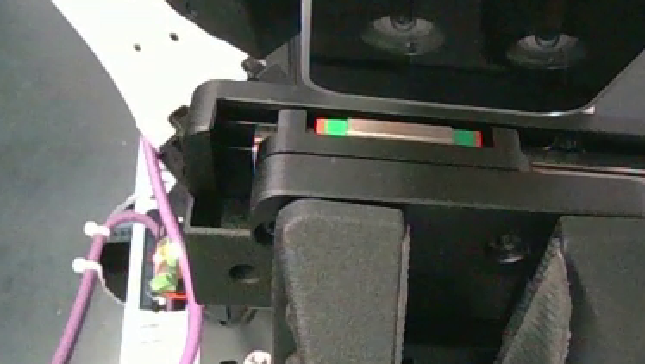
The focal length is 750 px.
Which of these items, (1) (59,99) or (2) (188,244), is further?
(1) (59,99)

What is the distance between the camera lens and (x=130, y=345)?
483 millimetres

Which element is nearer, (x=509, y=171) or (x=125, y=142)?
(x=509, y=171)

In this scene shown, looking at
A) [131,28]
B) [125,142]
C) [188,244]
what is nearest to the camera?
[188,244]

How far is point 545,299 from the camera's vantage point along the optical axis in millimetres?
119

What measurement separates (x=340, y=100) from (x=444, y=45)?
0.142 feet

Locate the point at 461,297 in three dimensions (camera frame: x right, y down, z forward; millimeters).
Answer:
(27, 22, 140)

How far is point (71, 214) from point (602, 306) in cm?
47.8

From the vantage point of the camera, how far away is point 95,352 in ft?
1.583

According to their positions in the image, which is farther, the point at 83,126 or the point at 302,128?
the point at 83,126

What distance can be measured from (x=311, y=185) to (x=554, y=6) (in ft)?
0.175

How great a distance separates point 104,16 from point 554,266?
0.312 metres

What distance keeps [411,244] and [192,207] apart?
1.59 inches

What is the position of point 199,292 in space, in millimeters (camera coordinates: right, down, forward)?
(-24, 22, 154)

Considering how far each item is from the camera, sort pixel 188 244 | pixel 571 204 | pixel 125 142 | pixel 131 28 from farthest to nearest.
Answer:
pixel 125 142 > pixel 131 28 > pixel 188 244 > pixel 571 204

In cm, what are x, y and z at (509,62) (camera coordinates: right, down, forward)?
(2.4, -1.5, 9.5)

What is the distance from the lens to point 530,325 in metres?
0.122

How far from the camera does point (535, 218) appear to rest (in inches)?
4.78

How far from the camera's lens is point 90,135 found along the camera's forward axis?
1.906 feet

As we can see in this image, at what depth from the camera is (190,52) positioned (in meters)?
0.388

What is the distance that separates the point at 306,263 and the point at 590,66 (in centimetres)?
5.2

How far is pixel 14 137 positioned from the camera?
58.5 cm

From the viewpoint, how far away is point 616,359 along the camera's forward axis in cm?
11.2
